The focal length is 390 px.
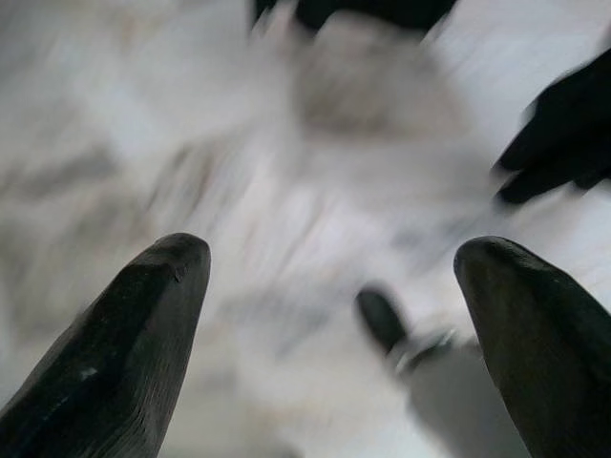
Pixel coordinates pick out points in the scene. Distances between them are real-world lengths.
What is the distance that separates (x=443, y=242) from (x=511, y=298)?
629mm

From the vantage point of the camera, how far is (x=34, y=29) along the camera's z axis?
0.849 metres

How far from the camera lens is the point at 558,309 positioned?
0.065 meters

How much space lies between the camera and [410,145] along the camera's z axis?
754mm

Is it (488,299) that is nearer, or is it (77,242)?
(488,299)

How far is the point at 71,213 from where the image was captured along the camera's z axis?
0.761 m

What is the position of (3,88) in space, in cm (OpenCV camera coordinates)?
(-65.1, -30.2, 82.2)

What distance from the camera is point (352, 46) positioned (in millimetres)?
806

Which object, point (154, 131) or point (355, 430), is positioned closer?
point (355, 430)

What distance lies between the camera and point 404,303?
0.644 metres

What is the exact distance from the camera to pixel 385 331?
0.592 metres

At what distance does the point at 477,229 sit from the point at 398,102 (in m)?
0.296

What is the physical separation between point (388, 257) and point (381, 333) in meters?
0.136

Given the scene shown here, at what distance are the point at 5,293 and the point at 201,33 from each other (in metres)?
0.656

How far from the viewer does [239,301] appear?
25.86 inches

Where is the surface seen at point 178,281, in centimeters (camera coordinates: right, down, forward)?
(-2.5, 1.0, 7.4)

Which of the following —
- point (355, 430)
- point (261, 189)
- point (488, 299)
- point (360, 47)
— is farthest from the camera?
point (360, 47)

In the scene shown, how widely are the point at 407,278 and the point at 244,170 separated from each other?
355 millimetres

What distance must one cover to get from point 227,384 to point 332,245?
28.6cm

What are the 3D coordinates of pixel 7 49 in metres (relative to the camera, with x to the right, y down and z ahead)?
(-0.658, -0.394, 0.841)

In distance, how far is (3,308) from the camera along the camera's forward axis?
0.744m

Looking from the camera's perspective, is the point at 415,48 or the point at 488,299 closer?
the point at 488,299

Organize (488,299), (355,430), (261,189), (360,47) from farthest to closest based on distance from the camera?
1. (360,47)
2. (261,189)
3. (355,430)
4. (488,299)
